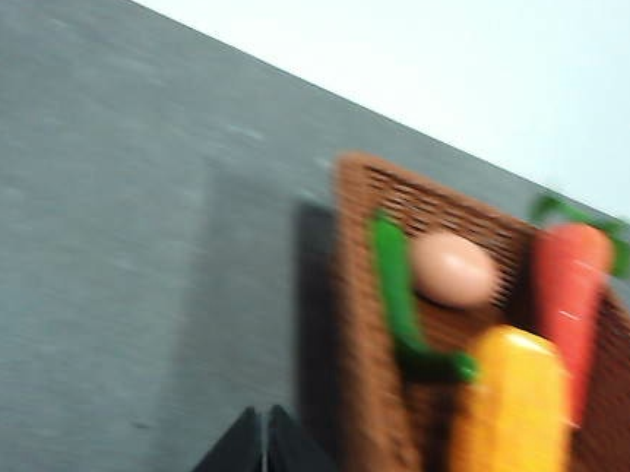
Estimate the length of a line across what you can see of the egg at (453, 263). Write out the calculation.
True span ≈ 4.2 cm
Opposite edges: (435, 301), (465, 240)
Span in pixels = sqrt((465 - 435)^2 + (301 - 240)^2) = 68 px
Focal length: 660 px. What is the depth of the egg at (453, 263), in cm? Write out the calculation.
Depth = focal length * true span / span in pixels = 660 * 4.2 / 68 = 40.8 cm
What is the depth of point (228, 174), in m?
0.46
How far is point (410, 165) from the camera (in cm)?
63.8
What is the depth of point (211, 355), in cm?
31.0
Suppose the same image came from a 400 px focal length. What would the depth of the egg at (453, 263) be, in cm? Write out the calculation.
Depth = focal length * true span / span in pixels = 400 * 4.2 / 68 = 24.7 cm
